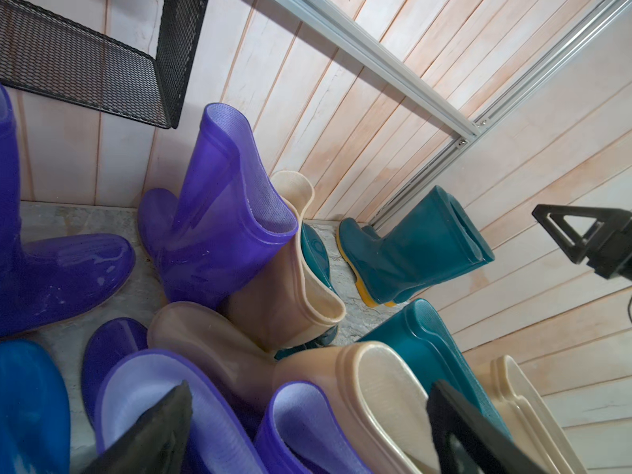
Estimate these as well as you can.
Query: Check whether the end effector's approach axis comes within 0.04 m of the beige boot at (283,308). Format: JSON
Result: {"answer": false}
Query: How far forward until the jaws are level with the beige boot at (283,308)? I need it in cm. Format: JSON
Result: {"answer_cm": 14.1}
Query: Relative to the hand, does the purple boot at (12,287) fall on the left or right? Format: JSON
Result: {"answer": "left"}
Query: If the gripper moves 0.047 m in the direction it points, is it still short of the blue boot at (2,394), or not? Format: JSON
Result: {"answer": true}
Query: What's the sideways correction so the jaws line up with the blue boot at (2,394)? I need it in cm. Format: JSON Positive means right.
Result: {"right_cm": -27.6}
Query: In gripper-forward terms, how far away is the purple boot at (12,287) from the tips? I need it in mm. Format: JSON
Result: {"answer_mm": 147}
